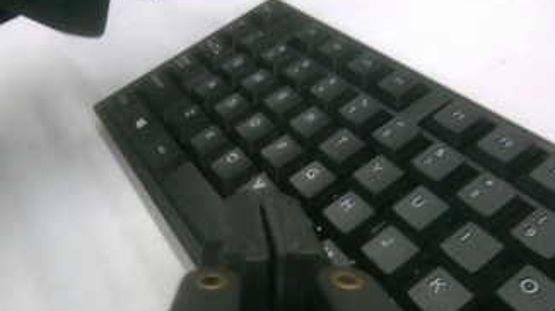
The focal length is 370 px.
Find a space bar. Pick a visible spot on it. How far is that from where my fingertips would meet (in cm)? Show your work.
Where the fingertips would meet: at (254, 216), depth ≈ 11.2 cm
Space bar: at (192, 195), depth ≈ 15.3 cm
Forward = object depth − fingertip depth = 15.3 − 11.2 = 4.1 cm
Right of the fingertips ≈ -2.2 cm
Down from the fingertips ≈ -0.6 cm
Total distance = √(forward² + right² + down²) = √(4.1² + (-2.2)² + (-0.6)²) = 4.7 cm
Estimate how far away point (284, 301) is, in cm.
7.3
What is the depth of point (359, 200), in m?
0.132
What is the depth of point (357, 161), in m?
0.143
